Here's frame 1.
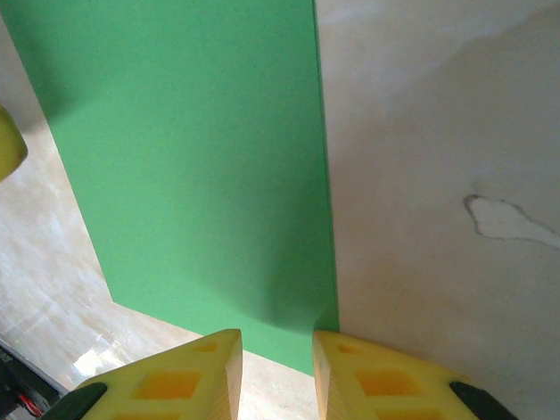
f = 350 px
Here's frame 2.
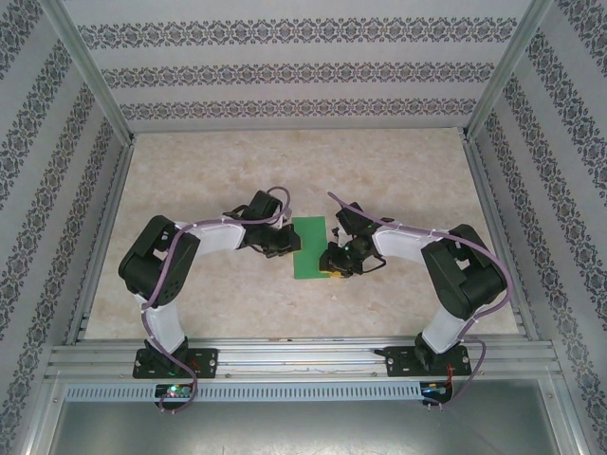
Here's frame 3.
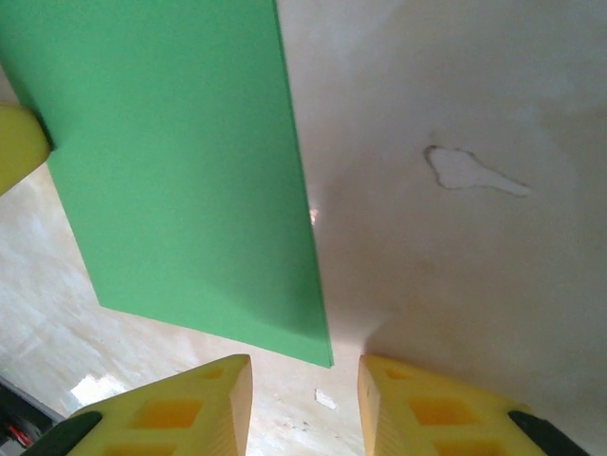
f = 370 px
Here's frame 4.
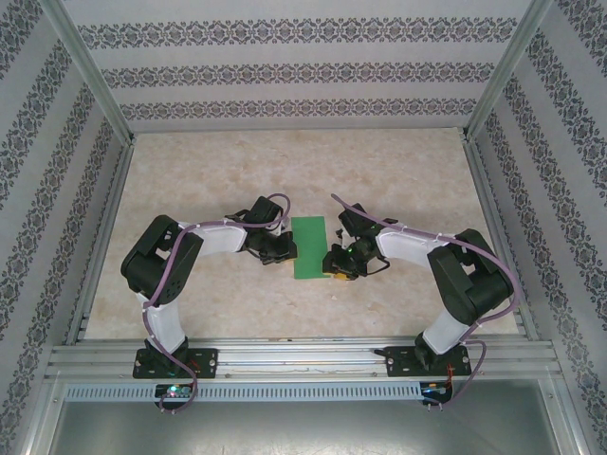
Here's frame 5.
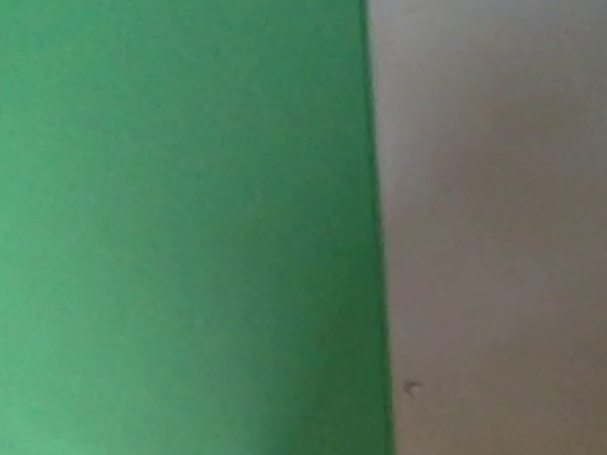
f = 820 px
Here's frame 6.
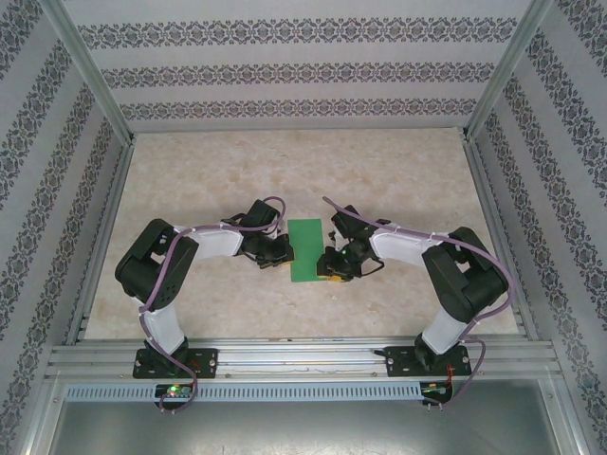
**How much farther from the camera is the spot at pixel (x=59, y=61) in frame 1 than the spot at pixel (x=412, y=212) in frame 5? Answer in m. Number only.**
0.027

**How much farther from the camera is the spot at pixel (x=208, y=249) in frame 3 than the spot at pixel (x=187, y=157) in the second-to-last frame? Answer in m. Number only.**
0.022

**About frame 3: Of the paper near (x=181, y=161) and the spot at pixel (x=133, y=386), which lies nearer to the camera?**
paper near (x=181, y=161)

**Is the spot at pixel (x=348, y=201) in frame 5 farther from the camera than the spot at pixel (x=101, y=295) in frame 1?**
No

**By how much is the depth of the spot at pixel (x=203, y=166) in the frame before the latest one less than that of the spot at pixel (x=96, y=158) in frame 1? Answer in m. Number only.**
0.029

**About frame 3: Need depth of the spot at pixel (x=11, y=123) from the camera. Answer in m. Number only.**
0.104

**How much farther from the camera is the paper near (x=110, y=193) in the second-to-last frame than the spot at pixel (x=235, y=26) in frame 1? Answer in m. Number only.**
0.022

